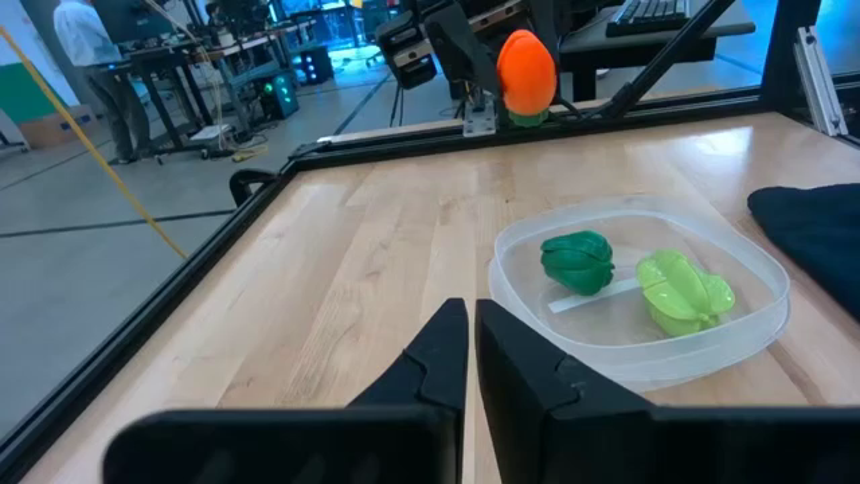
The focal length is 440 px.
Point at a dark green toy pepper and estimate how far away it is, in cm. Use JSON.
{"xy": [578, 253], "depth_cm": 33.2}
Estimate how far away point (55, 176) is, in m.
3.888
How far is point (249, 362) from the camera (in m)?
0.354
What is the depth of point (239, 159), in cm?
331.7
